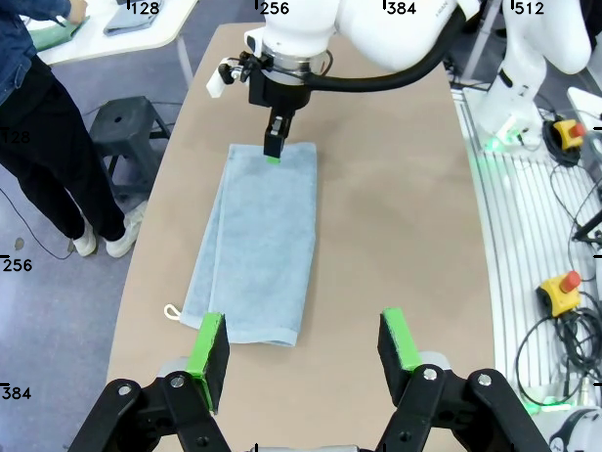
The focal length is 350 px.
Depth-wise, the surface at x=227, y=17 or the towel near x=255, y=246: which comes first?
Of the towel near x=255, y=246 and the surface at x=227, y=17, the one nearer the lens is the towel near x=255, y=246.
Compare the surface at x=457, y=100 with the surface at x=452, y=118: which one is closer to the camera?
Comparing the surface at x=457, y=100 with the surface at x=452, y=118, the nearer to the camera is the surface at x=452, y=118.
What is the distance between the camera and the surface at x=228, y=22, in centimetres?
The camera sees the surface at x=228, y=22 at a depth of 234.1 centimetres.
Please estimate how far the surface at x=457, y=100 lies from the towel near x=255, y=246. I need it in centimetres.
The vector from the surface at x=457, y=100 to the towel near x=255, y=246 has a length of 75.1 centimetres.
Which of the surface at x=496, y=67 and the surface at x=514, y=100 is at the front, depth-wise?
The nearer to the camera, of the surface at x=496, y=67 and the surface at x=514, y=100, is the surface at x=514, y=100.
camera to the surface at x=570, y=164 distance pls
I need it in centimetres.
The camera depth at the surface at x=570, y=164 is 82.3 centimetres.
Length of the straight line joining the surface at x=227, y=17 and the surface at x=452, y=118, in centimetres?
Going straight from the surface at x=227, y=17 to the surface at x=452, y=118 covers 235.3 centimetres.
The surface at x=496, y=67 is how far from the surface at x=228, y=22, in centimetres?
Taking depth into account, the surface at x=228, y=22 and the surface at x=496, y=67 are 205.2 centimetres apart.
